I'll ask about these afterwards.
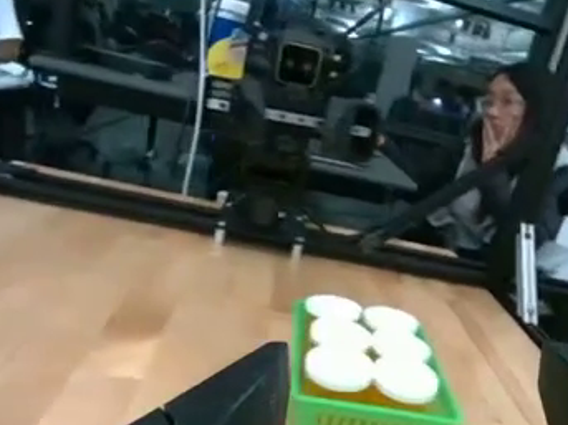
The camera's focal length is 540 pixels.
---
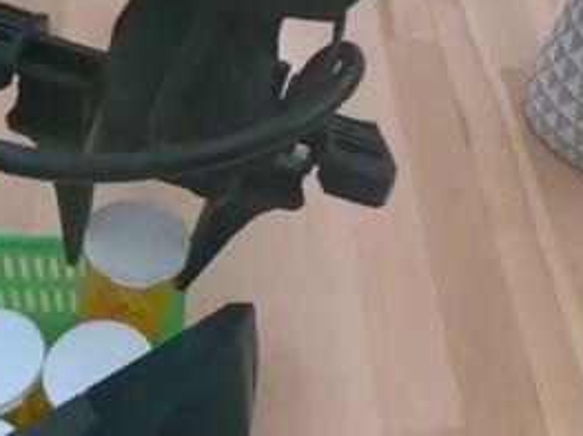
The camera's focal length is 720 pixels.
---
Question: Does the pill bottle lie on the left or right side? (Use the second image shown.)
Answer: left

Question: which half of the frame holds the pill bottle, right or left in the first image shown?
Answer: right

